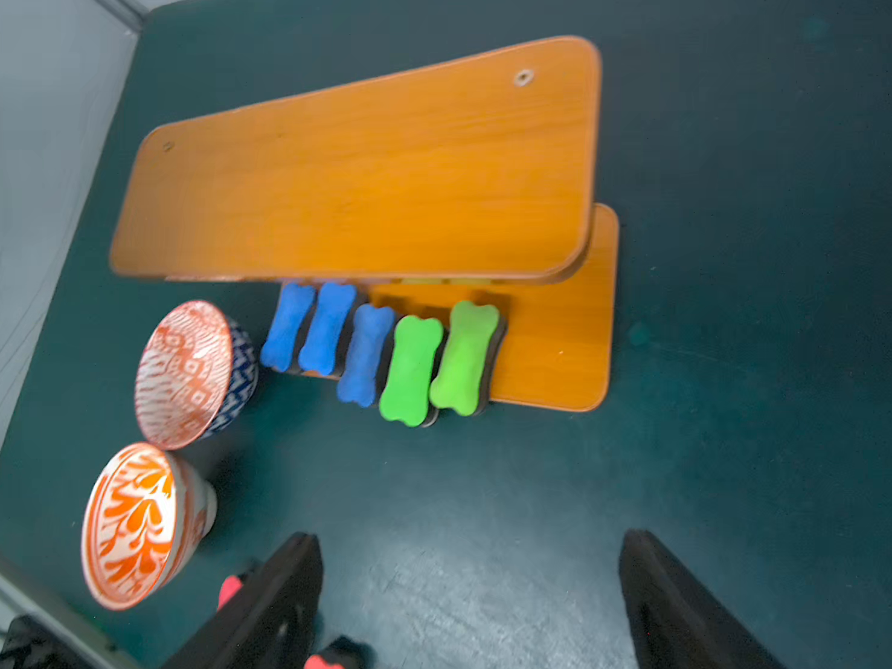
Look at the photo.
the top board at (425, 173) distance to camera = 0.178m
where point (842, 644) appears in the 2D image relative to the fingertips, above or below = below
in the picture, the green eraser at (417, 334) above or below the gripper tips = above
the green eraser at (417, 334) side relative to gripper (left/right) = left
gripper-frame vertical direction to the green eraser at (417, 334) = down
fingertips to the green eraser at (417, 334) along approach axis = 0.203m
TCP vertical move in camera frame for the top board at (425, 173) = up
